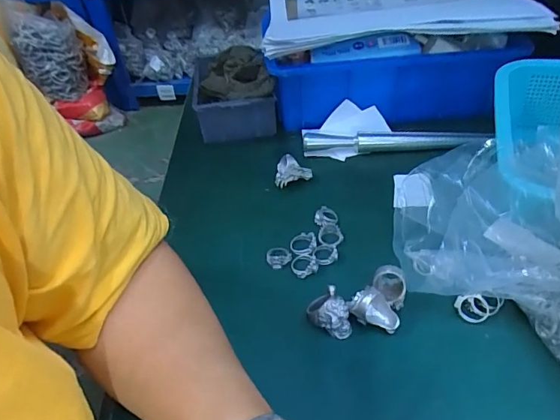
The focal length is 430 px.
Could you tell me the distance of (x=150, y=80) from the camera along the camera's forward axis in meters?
2.526

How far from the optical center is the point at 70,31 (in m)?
2.367

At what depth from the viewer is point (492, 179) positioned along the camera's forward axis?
0.331 m

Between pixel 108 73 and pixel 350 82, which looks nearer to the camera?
pixel 350 82

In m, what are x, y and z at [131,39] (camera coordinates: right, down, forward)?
(-0.837, -0.968, 2.520)

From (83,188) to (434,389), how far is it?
24.7cm

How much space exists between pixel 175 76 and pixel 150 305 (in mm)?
2527

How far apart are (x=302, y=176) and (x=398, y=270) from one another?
170 mm

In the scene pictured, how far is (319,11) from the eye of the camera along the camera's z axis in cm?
60.6

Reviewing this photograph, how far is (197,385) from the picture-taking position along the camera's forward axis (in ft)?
0.709

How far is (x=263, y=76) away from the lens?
1.689 ft

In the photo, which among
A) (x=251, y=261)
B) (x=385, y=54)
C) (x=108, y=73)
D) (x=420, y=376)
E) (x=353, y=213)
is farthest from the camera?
(x=108, y=73)

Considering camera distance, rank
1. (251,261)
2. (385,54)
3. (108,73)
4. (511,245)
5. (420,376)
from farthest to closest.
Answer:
(108,73) > (385,54) > (251,261) > (511,245) > (420,376)

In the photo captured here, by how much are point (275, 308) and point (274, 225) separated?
9.3 centimetres

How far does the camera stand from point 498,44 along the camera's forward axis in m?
0.469

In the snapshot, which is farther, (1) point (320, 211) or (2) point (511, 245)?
(1) point (320, 211)

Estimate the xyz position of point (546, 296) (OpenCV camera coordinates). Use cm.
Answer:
(17.9, 5.8, 28.3)

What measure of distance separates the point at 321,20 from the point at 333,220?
1.015ft

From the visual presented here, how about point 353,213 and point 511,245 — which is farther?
point 353,213

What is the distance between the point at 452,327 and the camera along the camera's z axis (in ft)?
1.032

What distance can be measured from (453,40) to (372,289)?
306mm

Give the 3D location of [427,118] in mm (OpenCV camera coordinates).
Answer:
(179, -109, 520)

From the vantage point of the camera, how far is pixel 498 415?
0.265m
